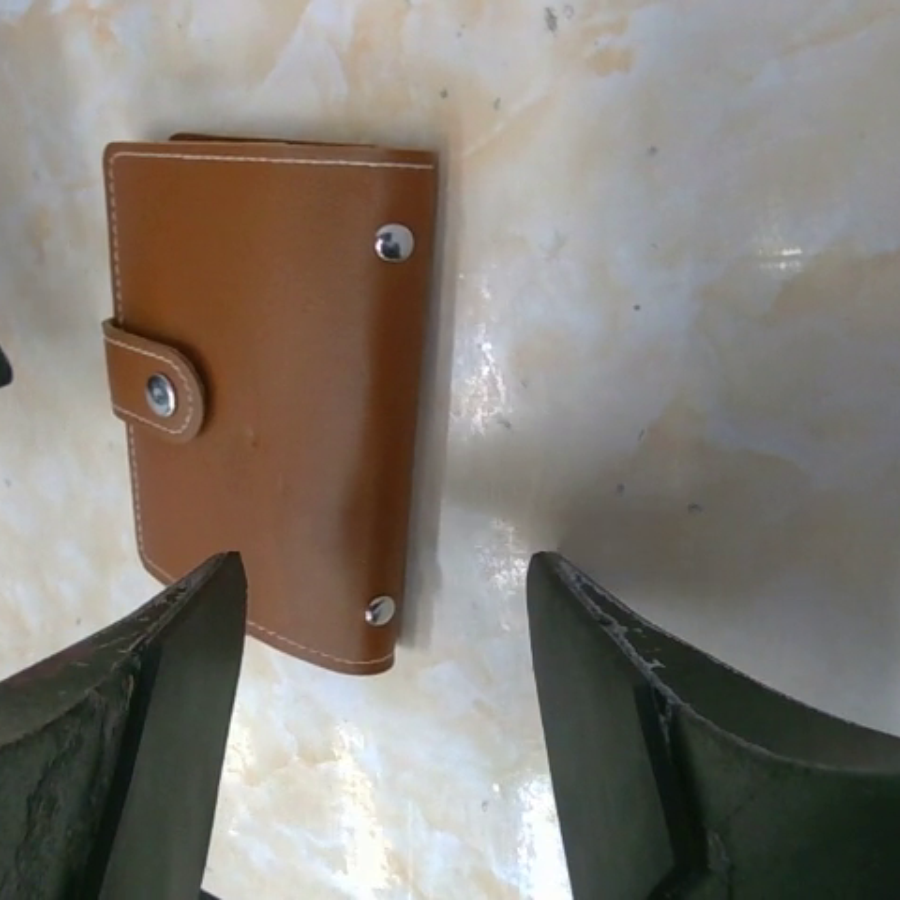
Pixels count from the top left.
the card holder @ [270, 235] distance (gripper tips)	6.6 centimetres
